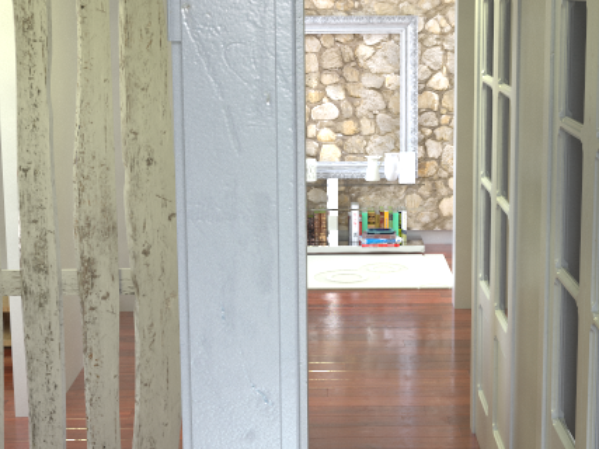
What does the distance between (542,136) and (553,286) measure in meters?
0.48

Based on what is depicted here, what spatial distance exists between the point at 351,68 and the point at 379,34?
34 centimetres

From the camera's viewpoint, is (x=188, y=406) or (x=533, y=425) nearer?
(x=188, y=406)

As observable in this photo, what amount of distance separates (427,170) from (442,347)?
2961 mm

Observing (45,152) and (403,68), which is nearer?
(45,152)

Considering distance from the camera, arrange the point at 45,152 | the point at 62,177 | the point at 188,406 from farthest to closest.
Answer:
the point at 62,177
the point at 45,152
the point at 188,406

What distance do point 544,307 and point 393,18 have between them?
6052mm

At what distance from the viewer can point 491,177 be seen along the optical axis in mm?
4979

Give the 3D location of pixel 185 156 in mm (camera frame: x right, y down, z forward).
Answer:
(-115, -69, 1263)

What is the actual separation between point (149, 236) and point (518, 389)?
1.38 meters

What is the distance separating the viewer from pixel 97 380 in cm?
431

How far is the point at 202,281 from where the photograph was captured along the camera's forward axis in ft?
4.22

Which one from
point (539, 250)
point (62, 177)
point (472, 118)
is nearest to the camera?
point (539, 250)

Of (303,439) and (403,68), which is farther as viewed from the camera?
(403,68)

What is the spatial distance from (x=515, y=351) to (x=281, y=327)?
125 inches

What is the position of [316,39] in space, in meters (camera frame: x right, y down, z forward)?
(0.13, -1.43, 9.58)

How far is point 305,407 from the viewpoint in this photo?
1343mm

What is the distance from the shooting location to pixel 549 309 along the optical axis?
3.69 metres

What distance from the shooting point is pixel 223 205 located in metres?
1.27

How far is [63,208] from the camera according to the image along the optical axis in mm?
6281

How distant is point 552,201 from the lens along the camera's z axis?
3627mm

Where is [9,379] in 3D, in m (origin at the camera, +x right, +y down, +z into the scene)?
(-1.51, 0.81, 6.56)

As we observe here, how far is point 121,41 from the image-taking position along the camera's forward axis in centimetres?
410
